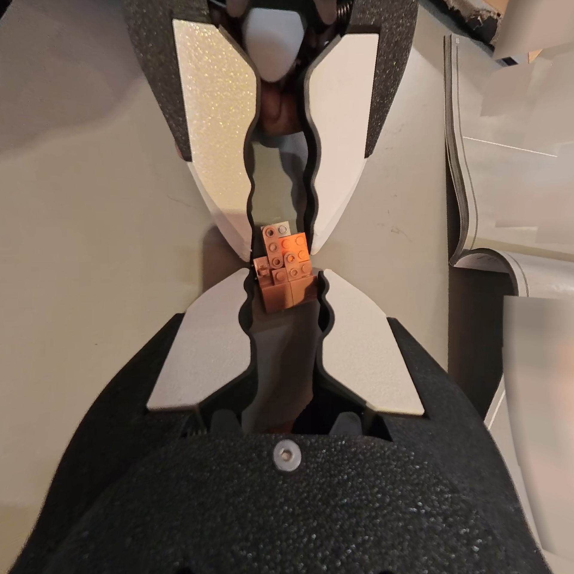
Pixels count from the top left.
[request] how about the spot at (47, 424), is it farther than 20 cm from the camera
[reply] no
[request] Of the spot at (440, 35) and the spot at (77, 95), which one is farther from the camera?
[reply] the spot at (440, 35)
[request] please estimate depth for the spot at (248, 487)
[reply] 4.5 cm
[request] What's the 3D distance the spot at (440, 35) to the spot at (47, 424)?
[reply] 37.5 cm
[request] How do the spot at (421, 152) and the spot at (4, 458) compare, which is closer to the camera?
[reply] the spot at (4, 458)
